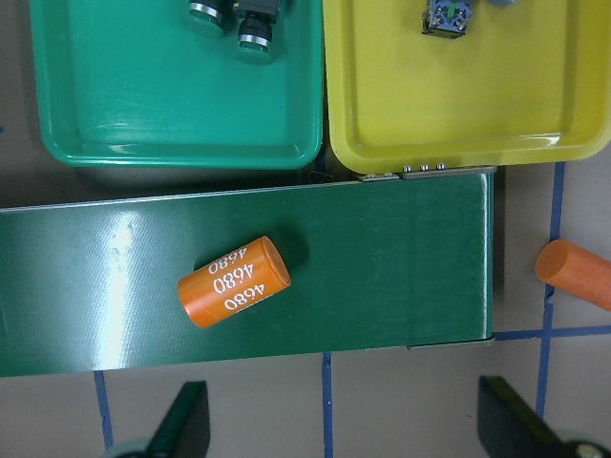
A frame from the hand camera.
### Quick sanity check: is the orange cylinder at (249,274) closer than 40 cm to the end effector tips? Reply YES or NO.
YES.

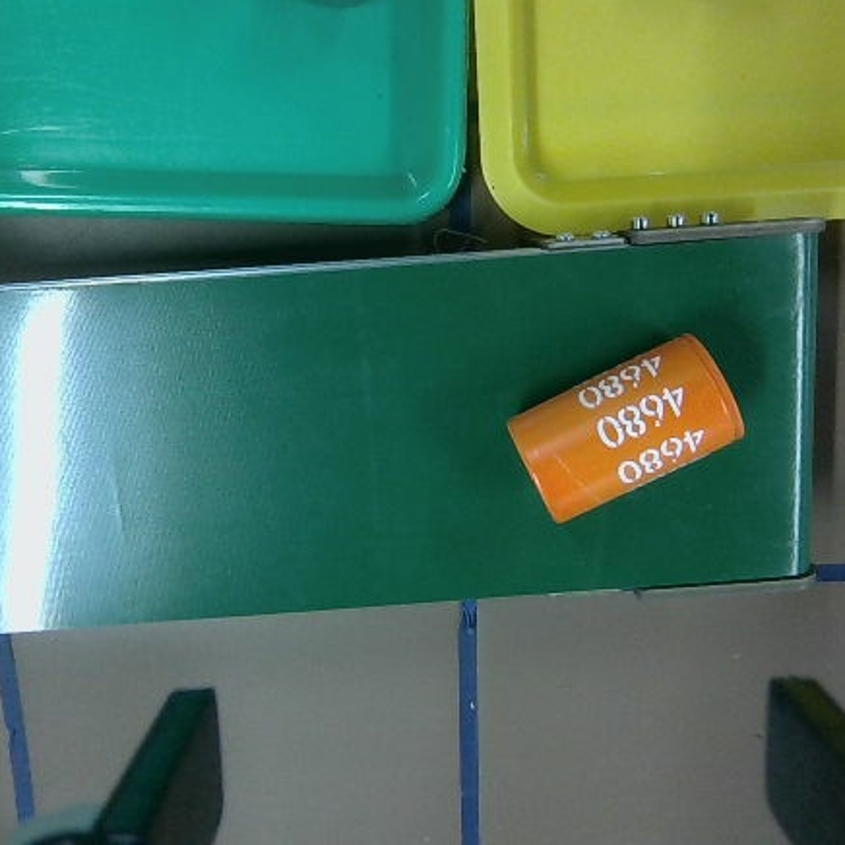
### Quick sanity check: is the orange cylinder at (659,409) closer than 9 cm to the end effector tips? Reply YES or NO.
NO.

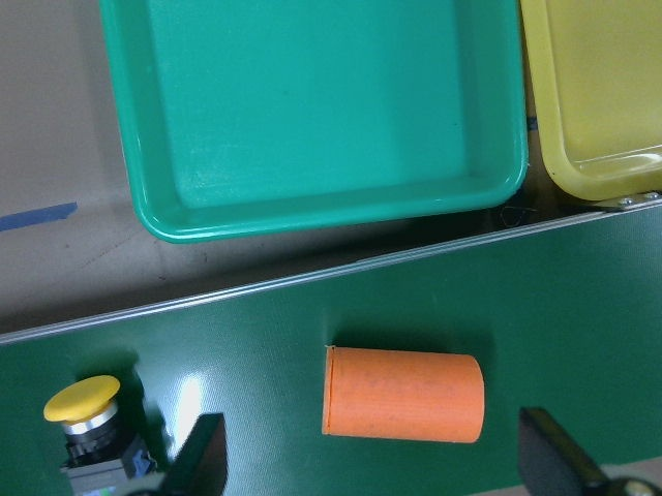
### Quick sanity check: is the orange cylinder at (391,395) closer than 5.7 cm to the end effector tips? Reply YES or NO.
NO.

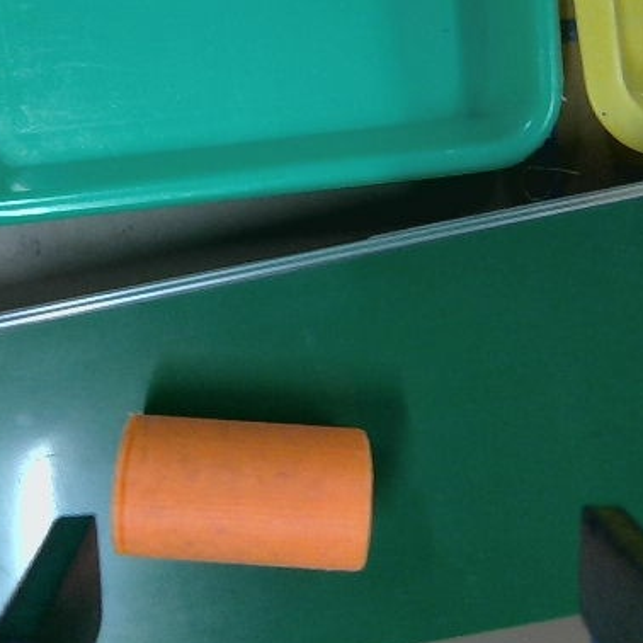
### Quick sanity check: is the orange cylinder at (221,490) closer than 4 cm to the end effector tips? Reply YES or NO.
NO.

